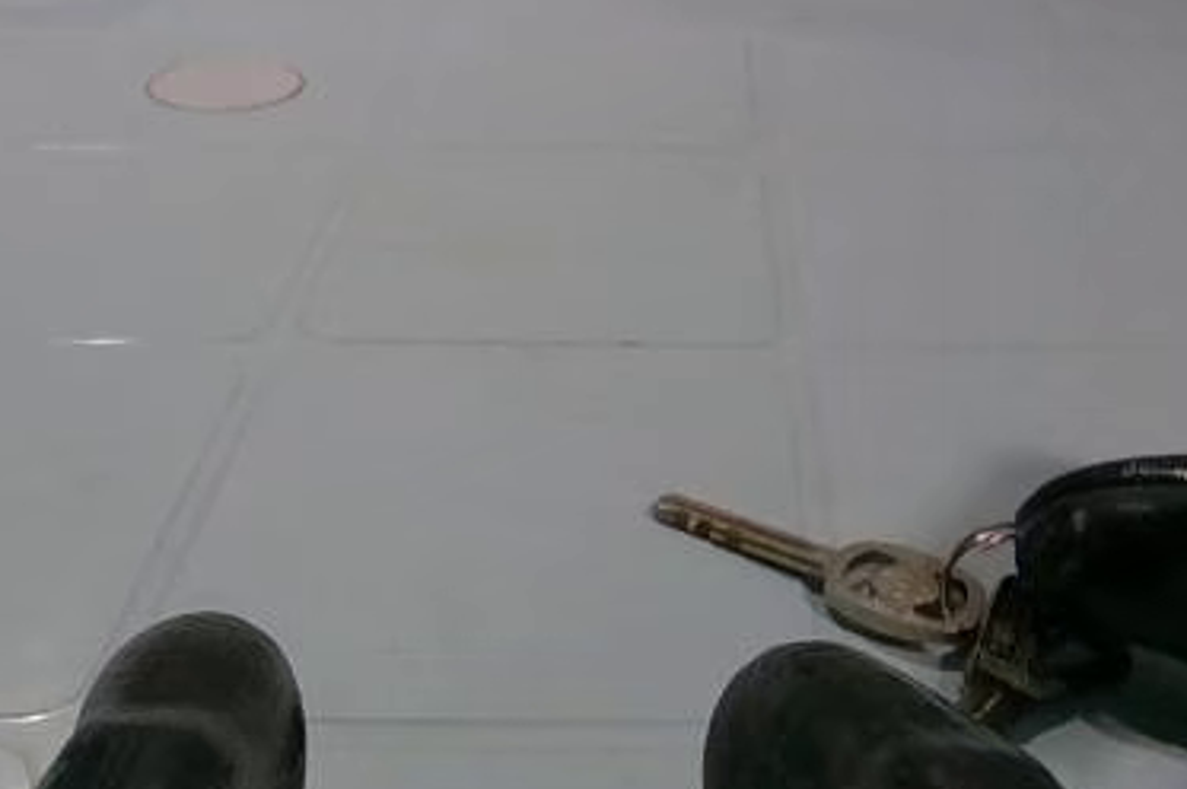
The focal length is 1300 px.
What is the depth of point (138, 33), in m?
0.44
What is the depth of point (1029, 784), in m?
0.07
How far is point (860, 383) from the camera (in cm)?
25.2
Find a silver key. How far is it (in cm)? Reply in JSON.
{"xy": [883, 583], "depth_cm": 20.2}
